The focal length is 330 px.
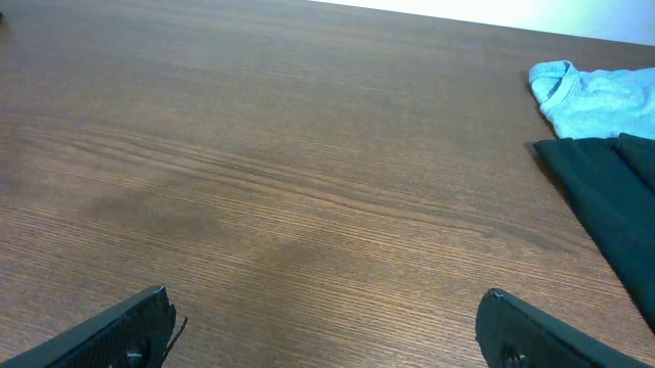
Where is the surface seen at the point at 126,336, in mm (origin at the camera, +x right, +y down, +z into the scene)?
(-45, 35, 74)

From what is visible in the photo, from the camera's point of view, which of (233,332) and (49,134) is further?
(49,134)

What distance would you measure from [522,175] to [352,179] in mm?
162

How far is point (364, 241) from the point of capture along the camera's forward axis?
0.255 meters

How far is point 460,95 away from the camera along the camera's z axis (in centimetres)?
39.5

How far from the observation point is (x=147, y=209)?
266 millimetres

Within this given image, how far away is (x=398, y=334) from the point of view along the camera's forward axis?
0.210 metres

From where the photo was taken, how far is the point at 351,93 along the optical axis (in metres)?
0.388

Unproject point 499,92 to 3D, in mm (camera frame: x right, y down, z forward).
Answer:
(215, -111, 405)

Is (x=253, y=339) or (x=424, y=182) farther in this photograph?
(x=424, y=182)

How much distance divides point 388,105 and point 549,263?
217 millimetres

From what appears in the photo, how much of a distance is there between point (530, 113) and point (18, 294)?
490 mm

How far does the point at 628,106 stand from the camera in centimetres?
37.8

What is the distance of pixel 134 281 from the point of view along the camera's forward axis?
0.226 m

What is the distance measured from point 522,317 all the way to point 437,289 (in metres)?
0.166

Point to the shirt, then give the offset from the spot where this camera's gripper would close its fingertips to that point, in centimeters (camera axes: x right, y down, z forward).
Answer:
(600, 97), offset (32.1, -13.4, 28.7)

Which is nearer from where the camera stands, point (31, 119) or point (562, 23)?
point (31, 119)

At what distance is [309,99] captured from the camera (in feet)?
1.230
